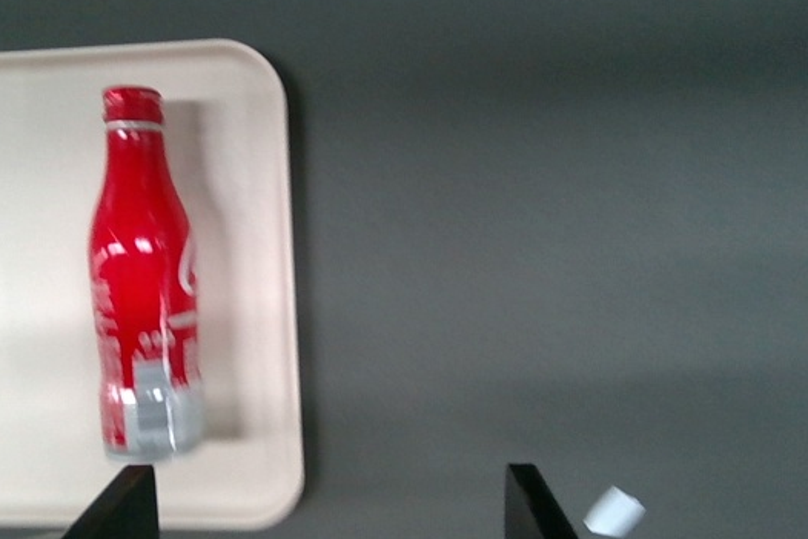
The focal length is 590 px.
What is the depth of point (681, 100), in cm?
30.7
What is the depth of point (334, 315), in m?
0.331
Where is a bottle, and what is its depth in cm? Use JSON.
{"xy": [142, 241], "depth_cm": 27.7}
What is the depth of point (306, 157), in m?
0.323
